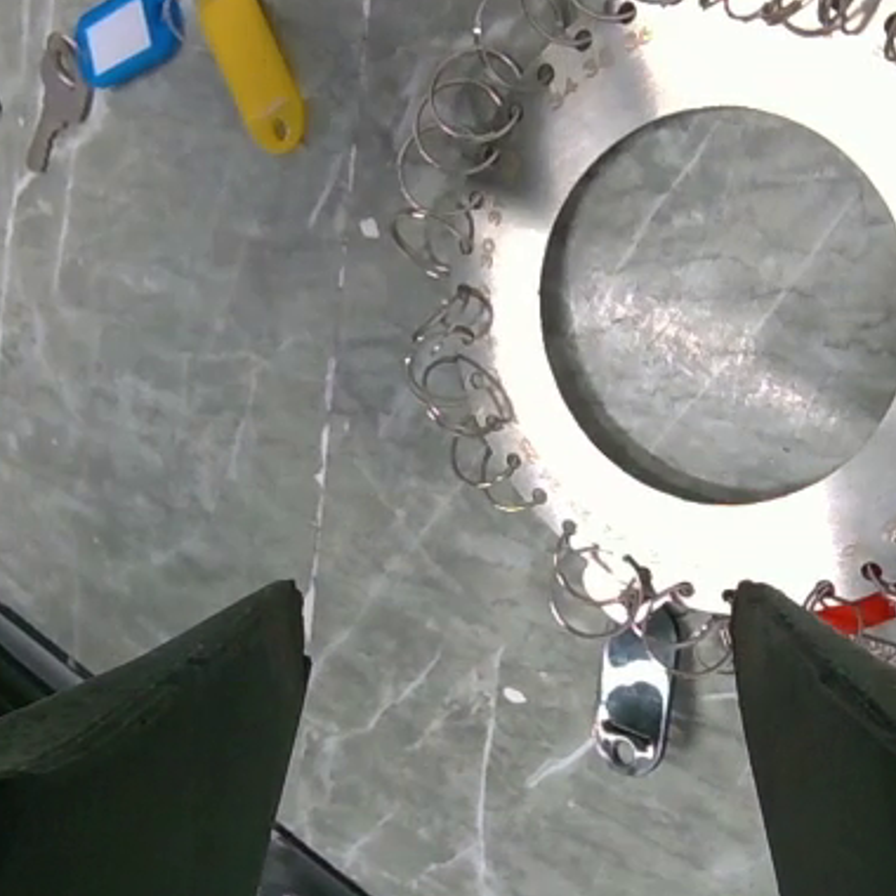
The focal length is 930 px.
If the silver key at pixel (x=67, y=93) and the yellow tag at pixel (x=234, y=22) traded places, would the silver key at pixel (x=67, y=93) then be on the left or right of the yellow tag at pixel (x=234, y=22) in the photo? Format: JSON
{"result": "right"}

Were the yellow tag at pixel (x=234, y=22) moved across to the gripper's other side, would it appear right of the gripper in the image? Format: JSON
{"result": "yes"}

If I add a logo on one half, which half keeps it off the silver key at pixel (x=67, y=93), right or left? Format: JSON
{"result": "right"}

